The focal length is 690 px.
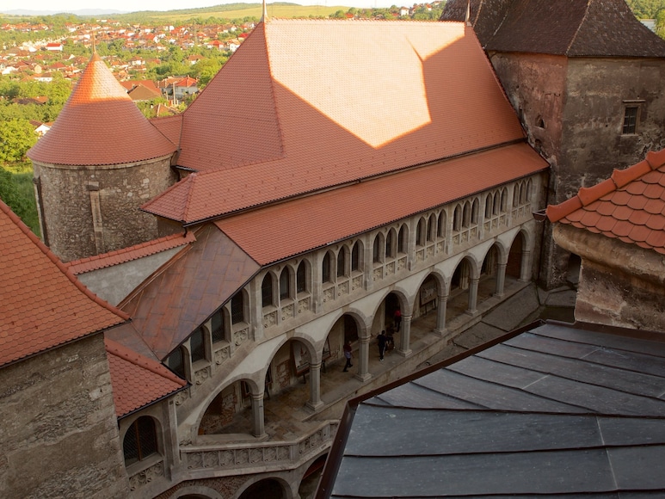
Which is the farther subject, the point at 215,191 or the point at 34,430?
the point at 215,191

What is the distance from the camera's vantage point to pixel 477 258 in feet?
93.8

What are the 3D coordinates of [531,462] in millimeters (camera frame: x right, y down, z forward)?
(1441, 1543, 5025)

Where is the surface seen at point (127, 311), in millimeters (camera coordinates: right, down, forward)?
(-5177, 1576, 17598)

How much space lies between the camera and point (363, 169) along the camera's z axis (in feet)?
77.4

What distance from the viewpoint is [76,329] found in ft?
39.8

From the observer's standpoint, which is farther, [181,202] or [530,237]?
[530,237]

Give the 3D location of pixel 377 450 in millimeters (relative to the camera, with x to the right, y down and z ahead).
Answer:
(366, 1642, 5677)

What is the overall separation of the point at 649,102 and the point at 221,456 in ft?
79.0

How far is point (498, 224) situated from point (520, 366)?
23.1 meters

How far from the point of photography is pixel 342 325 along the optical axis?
1003 inches

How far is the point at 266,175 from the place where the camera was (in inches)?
819

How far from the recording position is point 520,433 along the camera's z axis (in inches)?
217

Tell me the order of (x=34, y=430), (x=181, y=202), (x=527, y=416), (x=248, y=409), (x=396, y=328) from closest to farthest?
(x=527, y=416)
(x=34, y=430)
(x=181, y=202)
(x=248, y=409)
(x=396, y=328)

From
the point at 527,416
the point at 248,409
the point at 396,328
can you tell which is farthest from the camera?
the point at 396,328

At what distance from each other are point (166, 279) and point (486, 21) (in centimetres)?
2289

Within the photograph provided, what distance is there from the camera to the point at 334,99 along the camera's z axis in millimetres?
24578

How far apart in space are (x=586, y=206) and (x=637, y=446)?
3.67 metres

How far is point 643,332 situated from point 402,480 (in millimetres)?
3704

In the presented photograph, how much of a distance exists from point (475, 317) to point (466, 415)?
2334 cm

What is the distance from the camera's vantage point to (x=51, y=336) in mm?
11861

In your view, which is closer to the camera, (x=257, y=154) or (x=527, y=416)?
(x=527, y=416)

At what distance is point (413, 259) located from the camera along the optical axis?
2500 cm
